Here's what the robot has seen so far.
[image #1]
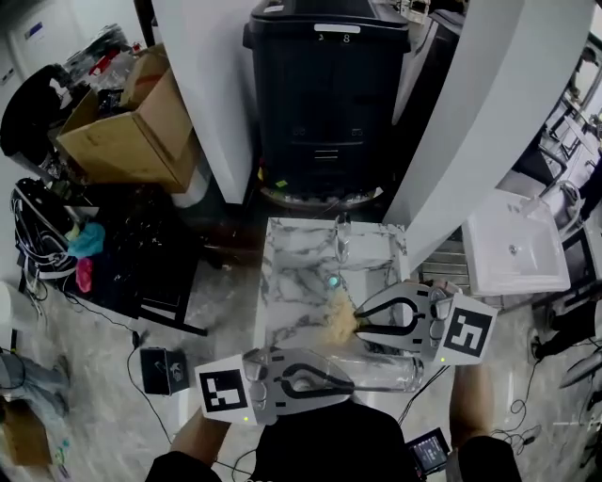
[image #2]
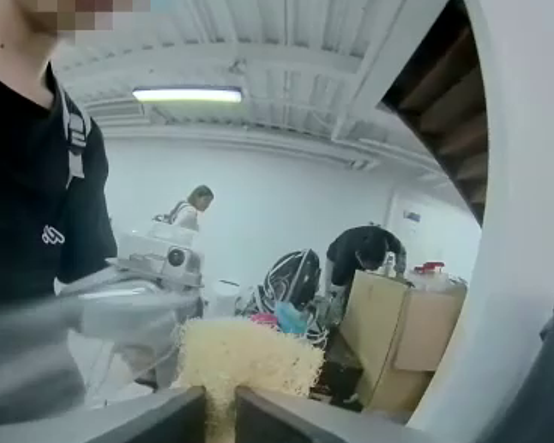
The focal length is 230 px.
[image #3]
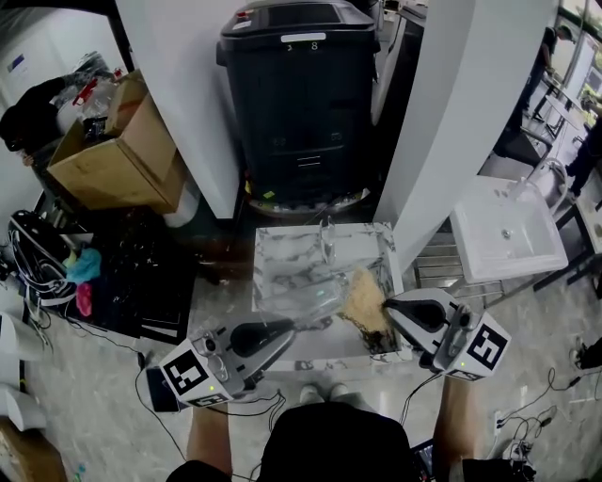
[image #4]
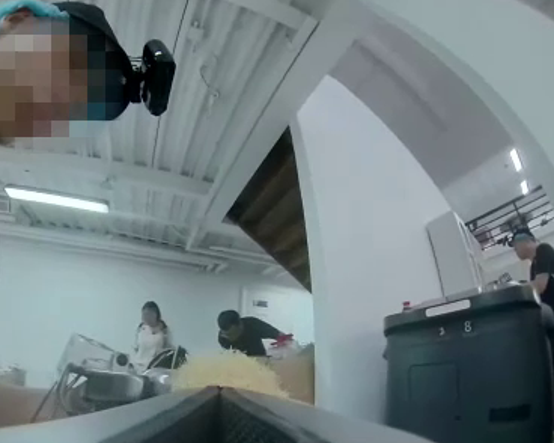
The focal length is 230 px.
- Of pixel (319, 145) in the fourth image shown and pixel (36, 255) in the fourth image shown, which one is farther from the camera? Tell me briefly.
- Pixel (36, 255) in the fourth image shown is farther.
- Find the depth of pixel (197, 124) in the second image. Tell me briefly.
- It's about 3.24 meters away.
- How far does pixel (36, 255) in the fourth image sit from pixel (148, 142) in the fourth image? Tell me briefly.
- Just about 2.40 meters.
